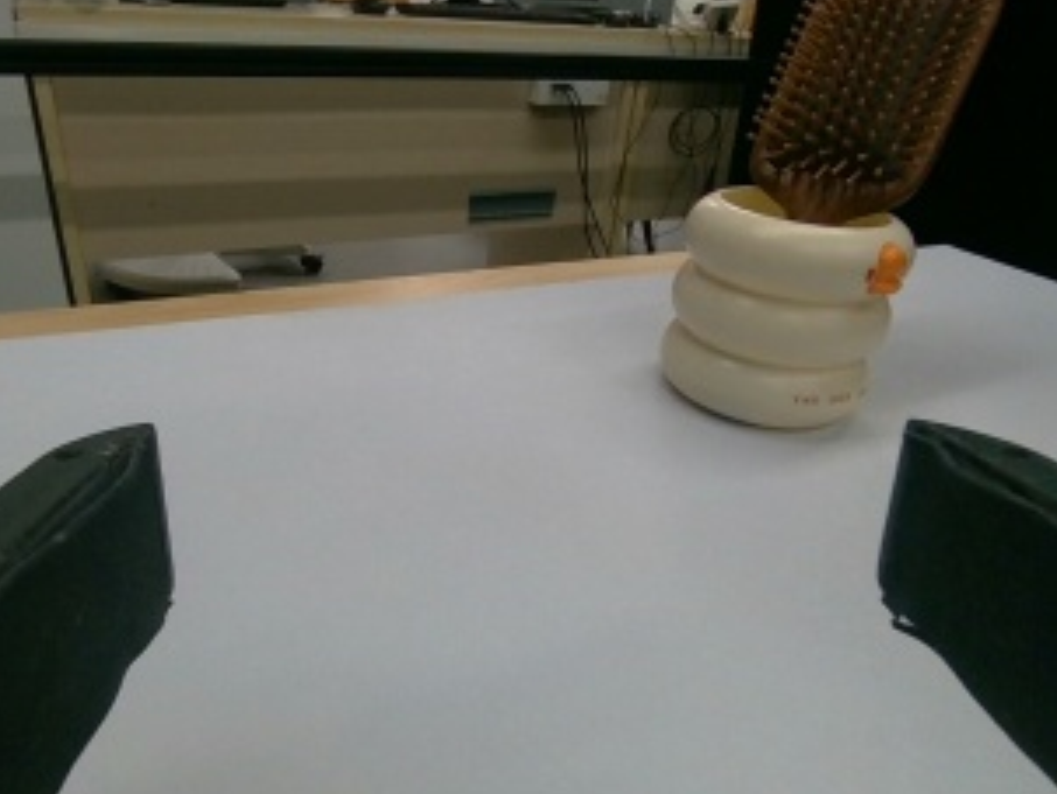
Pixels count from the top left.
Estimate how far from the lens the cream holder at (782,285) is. about 13.0 in
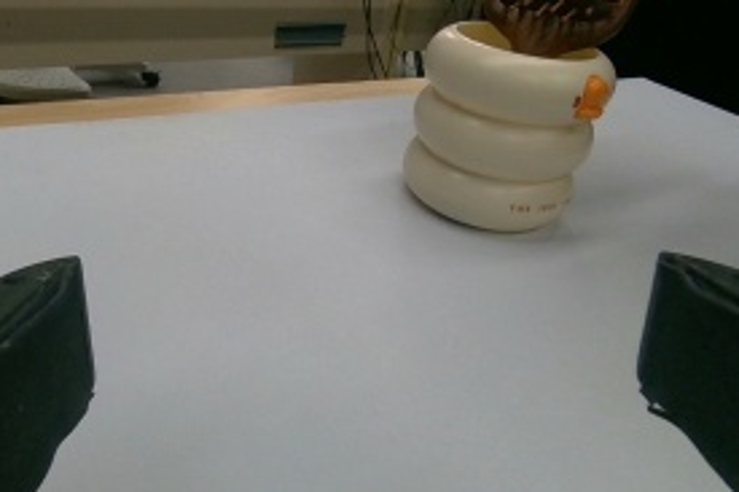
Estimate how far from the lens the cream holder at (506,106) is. about 11.5 in
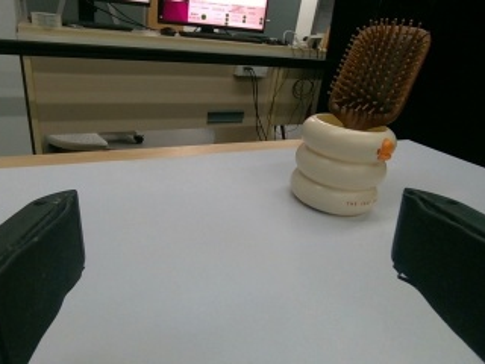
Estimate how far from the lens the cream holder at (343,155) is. about 13.4 in
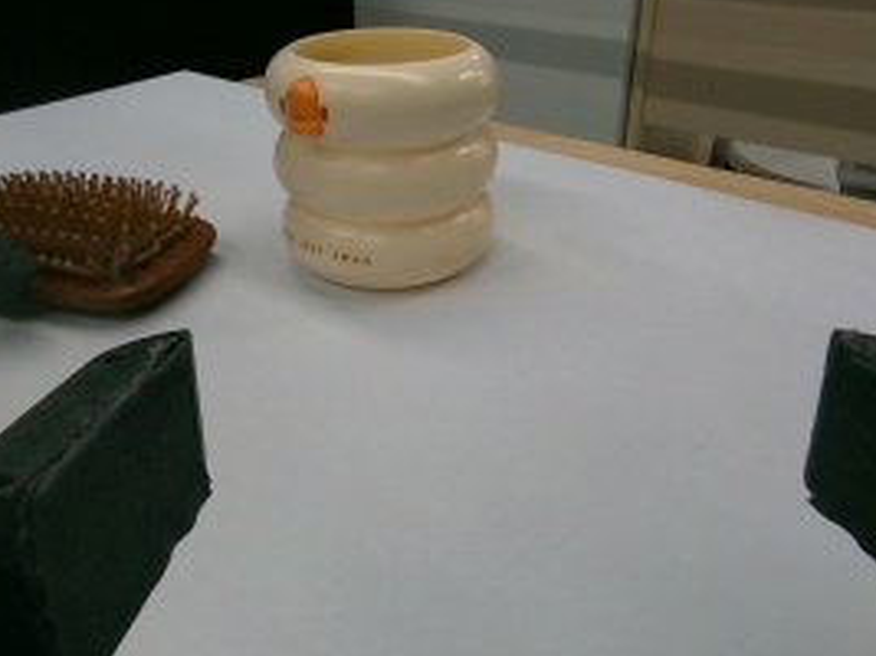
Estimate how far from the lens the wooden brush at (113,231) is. about 12.7 in
